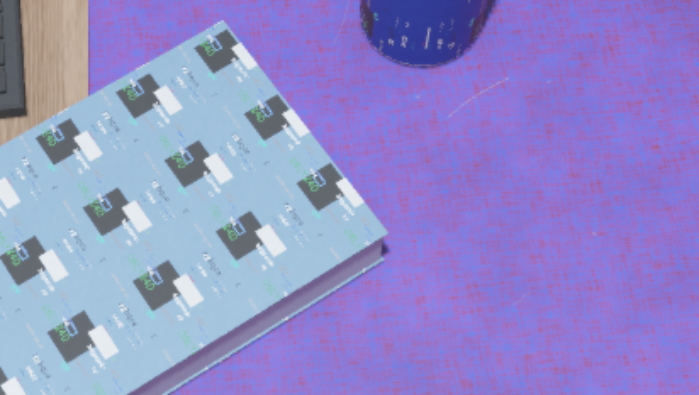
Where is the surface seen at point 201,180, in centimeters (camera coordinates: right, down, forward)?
(-8.1, -0.9, 76.5)

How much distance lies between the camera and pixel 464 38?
0.831 meters

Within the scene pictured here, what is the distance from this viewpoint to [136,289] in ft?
2.411

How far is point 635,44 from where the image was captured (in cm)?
86.0

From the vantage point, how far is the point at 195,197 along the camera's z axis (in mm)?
761

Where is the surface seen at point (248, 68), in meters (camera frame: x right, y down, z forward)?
(-0.057, -0.073, 0.798)

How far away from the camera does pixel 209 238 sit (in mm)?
750

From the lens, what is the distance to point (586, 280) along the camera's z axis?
2.592 feet

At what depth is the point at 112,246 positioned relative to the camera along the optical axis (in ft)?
2.445

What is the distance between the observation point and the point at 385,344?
0.768 meters

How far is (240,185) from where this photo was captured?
765 mm
